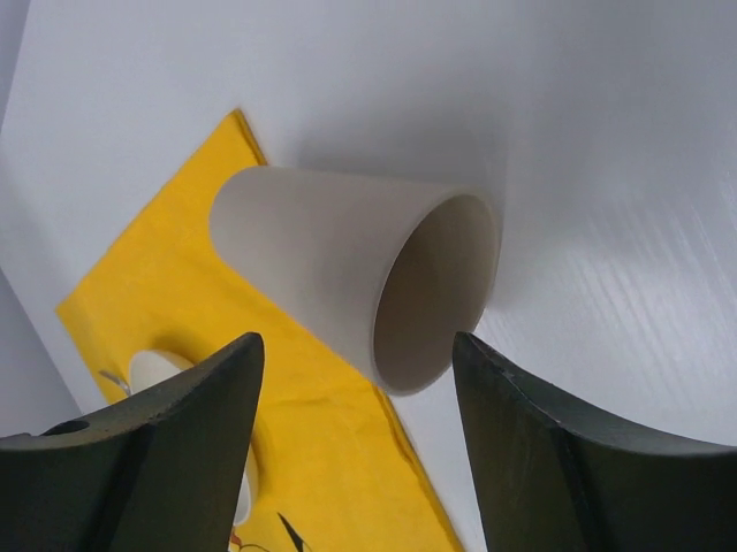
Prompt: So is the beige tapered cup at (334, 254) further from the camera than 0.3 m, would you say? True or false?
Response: False

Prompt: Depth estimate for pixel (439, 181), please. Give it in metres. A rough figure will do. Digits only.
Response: 0.21

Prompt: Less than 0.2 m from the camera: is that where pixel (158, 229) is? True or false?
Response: False

